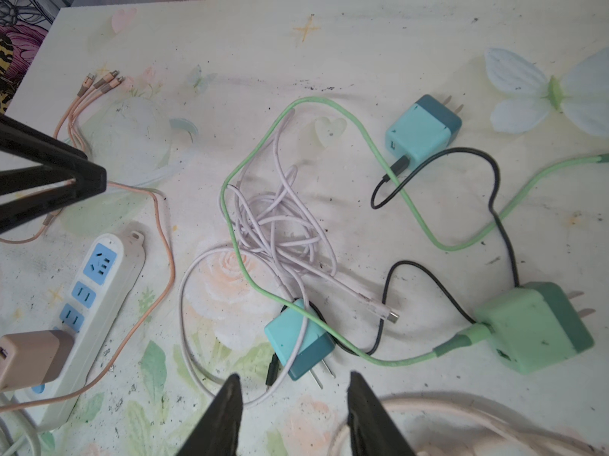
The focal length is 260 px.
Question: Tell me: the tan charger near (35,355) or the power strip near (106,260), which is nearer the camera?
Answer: tan charger

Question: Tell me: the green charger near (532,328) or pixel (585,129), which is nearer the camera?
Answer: green charger near (532,328)

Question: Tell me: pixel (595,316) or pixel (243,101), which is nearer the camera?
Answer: pixel (595,316)

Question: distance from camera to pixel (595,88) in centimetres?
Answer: 22.2

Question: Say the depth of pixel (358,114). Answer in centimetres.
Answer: 26.6

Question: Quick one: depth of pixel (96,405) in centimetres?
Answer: 24.6

